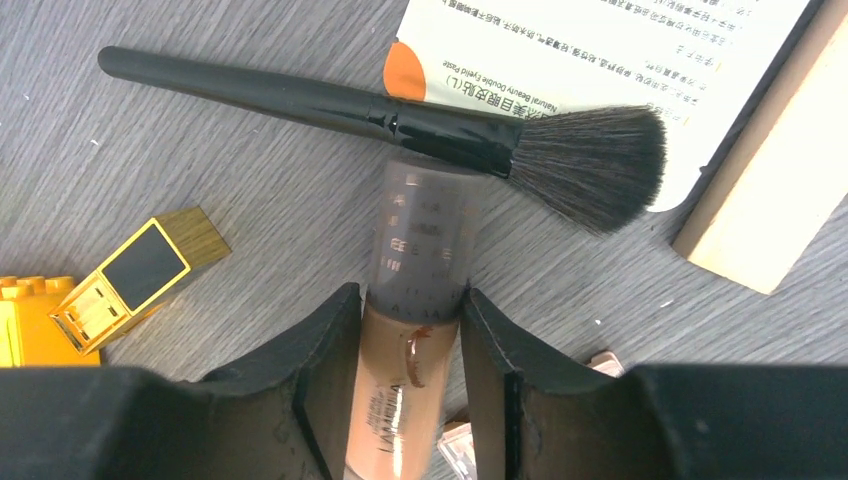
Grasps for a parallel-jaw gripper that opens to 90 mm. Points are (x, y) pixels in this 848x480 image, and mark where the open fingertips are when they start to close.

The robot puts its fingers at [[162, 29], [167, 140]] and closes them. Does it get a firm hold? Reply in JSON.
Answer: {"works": false, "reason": "off_balance"}

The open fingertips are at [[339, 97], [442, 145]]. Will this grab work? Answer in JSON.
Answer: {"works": false, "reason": "too_narrow"}

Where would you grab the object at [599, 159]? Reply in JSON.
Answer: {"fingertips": [[345, 169], [356, 49]]}

